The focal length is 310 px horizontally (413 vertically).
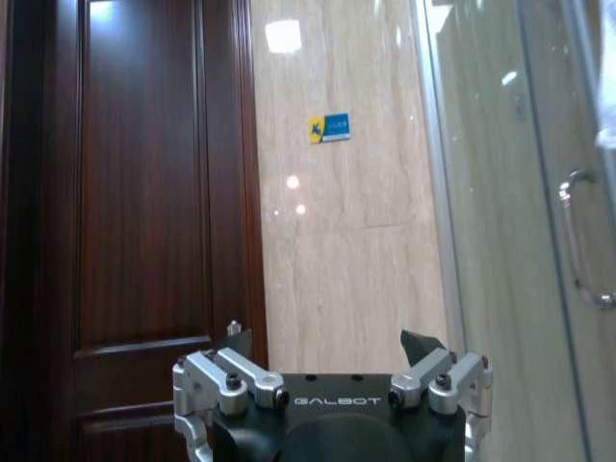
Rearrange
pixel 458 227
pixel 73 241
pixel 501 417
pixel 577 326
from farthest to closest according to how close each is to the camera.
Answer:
pixel 73 241
pixel 458 227
pixel 501 417
pixel 577 326

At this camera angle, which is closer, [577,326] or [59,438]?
[577,326]

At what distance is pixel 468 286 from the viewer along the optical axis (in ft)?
2.652

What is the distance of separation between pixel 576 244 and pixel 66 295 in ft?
4.182

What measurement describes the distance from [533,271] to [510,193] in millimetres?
129

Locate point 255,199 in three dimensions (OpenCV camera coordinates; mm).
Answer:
(-159, -70, 894)

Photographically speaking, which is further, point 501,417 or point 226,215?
point 226,215

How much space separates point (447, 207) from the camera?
874 millimetres

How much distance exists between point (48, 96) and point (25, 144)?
163 mm

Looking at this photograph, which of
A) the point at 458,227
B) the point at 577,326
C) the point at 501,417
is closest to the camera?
the point at 577,326

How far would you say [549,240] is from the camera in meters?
0.520

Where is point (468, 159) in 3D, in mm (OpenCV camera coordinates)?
(397, -139, 794)

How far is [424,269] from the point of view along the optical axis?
2.894 feet

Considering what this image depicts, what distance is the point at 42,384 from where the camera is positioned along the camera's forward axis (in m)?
0.936

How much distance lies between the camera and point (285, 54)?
97.5cm

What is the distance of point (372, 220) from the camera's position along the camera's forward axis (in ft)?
2.961

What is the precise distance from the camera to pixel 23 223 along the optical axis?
0.948 metres

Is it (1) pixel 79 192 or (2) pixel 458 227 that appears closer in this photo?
(2) pixel 458 227

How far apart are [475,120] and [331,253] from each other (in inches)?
17.30

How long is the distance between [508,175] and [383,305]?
391 millimetres

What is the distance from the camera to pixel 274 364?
0.849 meters

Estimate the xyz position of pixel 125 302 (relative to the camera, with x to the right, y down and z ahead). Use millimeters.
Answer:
(-580, 165, 973)

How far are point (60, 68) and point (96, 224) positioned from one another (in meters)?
0.445
